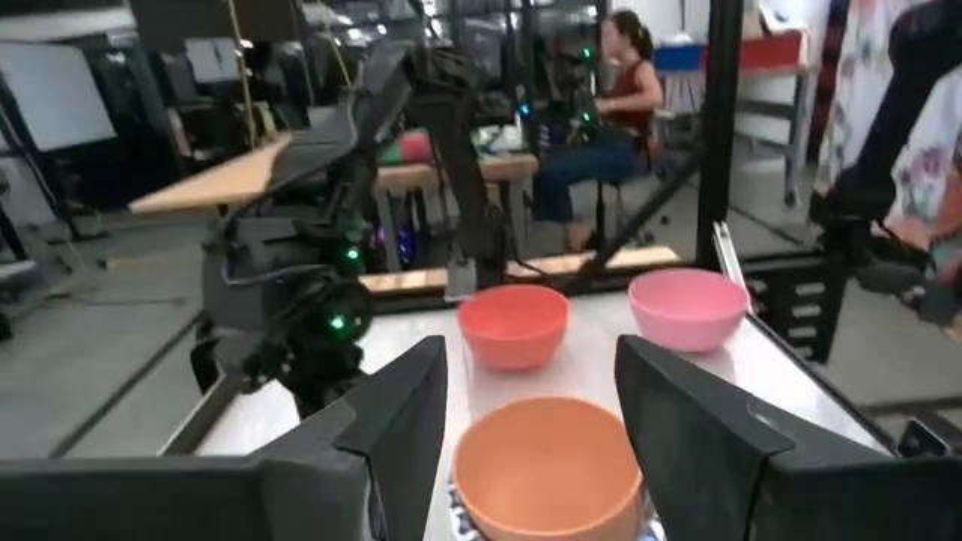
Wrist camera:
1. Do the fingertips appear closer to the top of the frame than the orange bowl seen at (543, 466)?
yes
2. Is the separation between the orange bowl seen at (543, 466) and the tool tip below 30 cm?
no
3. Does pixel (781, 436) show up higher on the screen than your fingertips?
no
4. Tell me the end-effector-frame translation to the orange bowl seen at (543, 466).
right: 4.2 cm, down: 26.1 cm and forward: 26.1 cm
